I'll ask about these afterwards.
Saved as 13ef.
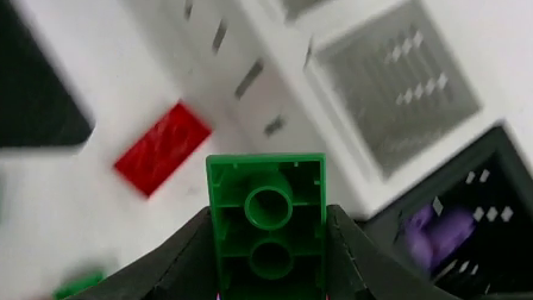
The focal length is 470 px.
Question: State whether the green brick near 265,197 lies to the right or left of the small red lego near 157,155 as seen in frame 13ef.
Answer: Right.

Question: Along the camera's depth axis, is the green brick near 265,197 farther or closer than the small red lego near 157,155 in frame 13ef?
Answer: Closer.

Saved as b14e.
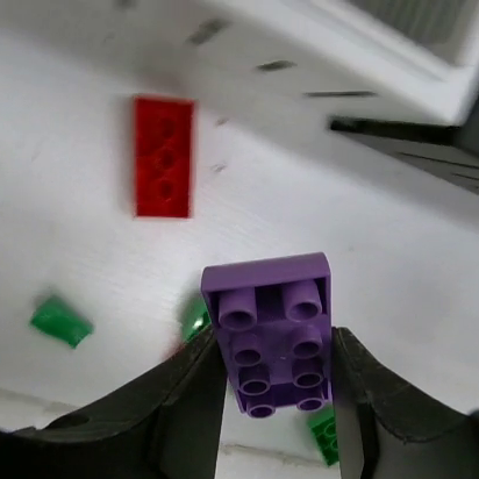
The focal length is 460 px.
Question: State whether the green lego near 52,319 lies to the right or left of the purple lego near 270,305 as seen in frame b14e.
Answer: Left.

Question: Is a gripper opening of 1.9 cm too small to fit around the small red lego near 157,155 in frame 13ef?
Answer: Yes.

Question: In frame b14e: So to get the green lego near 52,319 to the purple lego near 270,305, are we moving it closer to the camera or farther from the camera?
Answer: Closer.

